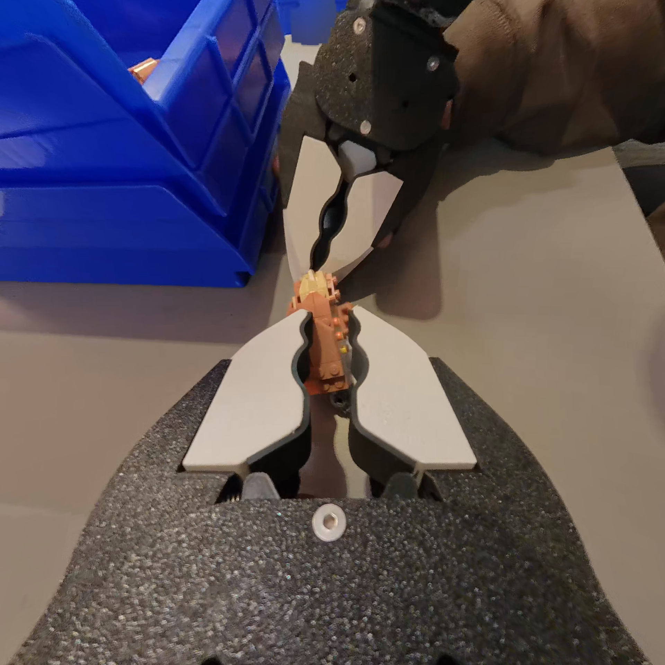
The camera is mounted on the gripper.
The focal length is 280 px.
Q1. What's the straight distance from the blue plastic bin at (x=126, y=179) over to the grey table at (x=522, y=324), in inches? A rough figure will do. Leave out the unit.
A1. 10

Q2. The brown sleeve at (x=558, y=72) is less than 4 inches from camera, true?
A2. nope

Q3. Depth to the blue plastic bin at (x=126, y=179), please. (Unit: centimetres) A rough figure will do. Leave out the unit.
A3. 13

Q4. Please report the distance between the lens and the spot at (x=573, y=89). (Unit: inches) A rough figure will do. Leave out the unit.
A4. 9

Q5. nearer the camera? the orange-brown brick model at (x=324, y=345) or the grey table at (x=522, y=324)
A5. orange-brown brick model

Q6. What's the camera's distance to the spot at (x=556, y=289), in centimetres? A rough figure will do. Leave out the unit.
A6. 20

